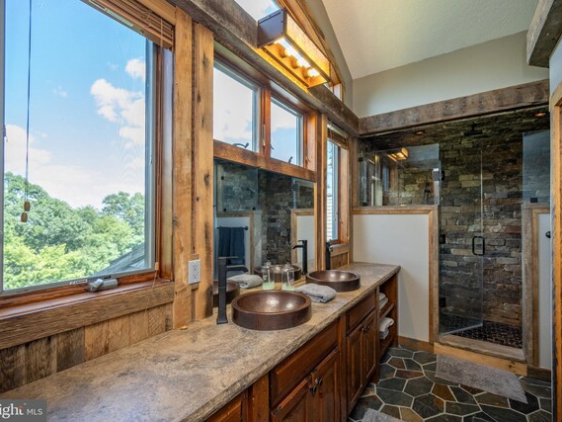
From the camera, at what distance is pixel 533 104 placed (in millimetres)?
2198

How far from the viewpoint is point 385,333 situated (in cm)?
247

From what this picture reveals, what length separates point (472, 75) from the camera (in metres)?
2.48

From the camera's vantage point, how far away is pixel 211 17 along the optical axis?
1335mm

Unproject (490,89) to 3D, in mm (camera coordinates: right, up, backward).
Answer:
(1878, 1087, -2381)

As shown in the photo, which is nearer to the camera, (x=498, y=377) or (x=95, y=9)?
(x=95, y=9)

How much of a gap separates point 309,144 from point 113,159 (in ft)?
5.27

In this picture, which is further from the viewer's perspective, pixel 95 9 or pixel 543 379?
pixel 543 379

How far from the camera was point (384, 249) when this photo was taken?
296 cm

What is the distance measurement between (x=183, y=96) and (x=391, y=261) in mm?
2543

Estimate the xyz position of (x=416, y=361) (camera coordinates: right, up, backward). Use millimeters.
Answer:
(1273, -1408, -2529)

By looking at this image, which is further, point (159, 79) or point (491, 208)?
point (491, 208)

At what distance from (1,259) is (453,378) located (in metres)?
2.94

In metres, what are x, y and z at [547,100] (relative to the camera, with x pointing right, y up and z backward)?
(2.16, 0.90, -2.13)

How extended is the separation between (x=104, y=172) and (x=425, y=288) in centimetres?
285

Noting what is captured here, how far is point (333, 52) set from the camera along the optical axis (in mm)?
2721

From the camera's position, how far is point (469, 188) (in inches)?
134

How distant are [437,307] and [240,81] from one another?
2.71m

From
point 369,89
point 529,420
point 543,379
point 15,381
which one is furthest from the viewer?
point 369,89

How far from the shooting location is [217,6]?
1.36m

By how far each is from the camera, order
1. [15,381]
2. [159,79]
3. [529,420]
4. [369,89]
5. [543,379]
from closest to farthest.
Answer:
[15,381]
[159,79]
[529,420]
[543,379]
[369,89]

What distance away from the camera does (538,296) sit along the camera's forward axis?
2233 millimetres

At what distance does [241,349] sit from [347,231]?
7.20ft
